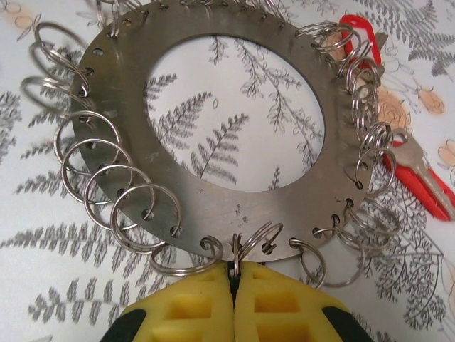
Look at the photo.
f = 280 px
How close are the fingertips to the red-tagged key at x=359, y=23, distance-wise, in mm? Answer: About 176 mm.
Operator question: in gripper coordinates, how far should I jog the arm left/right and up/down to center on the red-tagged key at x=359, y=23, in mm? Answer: Right 84 mm, up 83 mm.
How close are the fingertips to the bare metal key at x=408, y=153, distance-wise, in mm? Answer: About 114 mm.
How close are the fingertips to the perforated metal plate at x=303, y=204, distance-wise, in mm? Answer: About 44 mm.
